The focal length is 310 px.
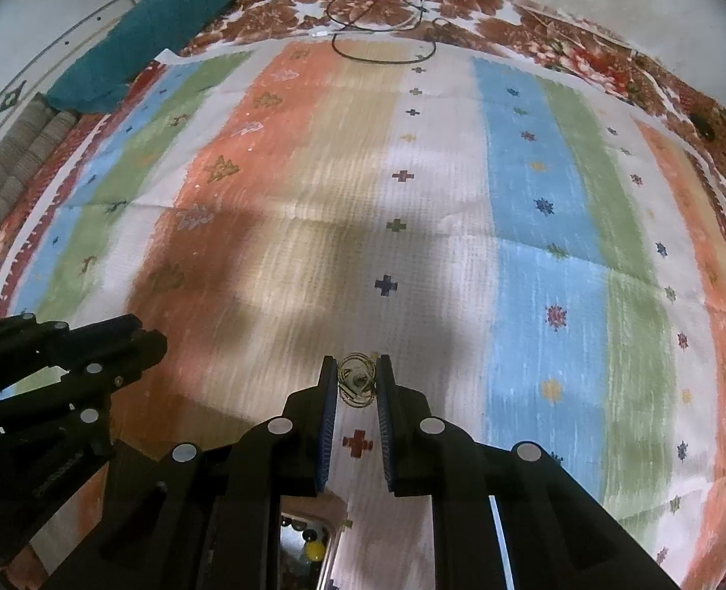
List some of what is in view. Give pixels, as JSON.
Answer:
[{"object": "small golden wire earring", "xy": [356, 381]}]

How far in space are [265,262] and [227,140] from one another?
18.5cm

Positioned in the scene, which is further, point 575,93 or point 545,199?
point 575,93

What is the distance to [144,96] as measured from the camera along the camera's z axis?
40.4 centimetres

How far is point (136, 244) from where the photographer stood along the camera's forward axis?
0.254 m

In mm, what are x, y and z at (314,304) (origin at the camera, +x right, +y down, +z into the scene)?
(-36, 7, 229)

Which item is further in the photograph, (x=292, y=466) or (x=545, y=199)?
(x=545, y=199)

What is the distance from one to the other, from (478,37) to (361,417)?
0.665m

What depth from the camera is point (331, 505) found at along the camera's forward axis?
0.557 feet

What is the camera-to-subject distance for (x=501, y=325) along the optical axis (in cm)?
21.3

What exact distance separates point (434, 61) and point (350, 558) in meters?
0.591

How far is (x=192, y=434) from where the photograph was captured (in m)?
0.189

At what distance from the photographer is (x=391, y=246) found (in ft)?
0.802

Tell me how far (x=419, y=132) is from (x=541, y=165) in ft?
0.462

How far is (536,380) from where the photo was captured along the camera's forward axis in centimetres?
19.7

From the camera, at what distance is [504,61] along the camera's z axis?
15.49 inches

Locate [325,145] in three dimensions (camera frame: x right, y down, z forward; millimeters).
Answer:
(-39, -154, 297)

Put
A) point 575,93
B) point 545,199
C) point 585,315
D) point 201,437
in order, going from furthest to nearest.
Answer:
point 575,93
point 545,199
point 585,315
point 201,437
